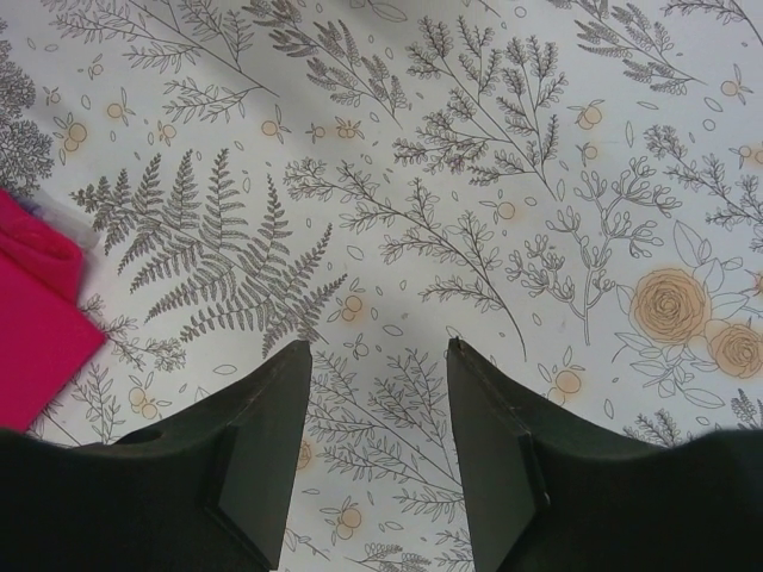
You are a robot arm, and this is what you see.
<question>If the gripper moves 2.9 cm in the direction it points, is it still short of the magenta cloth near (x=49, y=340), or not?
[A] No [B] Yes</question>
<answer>B</answer>
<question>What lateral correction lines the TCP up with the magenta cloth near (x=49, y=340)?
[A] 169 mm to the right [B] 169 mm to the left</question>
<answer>B</answer>
